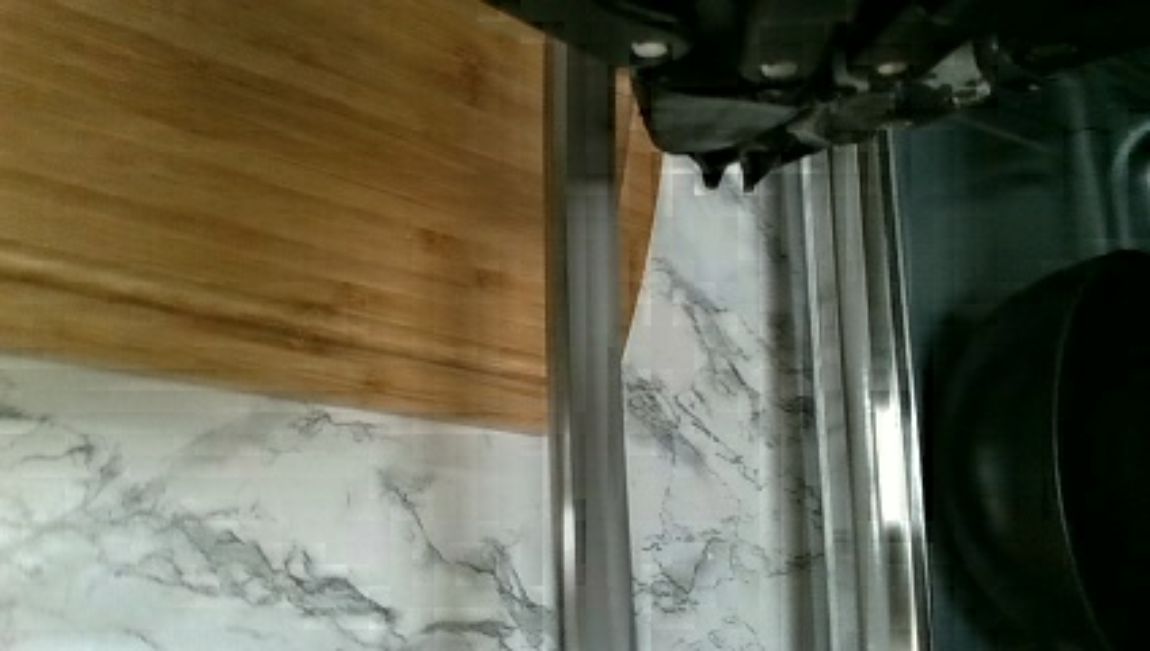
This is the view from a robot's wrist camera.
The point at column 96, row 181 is 0.021 metres above the countertop.
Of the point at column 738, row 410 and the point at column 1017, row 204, the point at column 1017, row 204 is higher.
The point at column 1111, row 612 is 0.095 metres above the countertop.
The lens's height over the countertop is 0.249 metres.
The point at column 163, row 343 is 0.020 metres above the countertop.
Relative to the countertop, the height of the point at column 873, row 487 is 0.042 metres.
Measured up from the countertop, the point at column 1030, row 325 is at 0.084 metres.
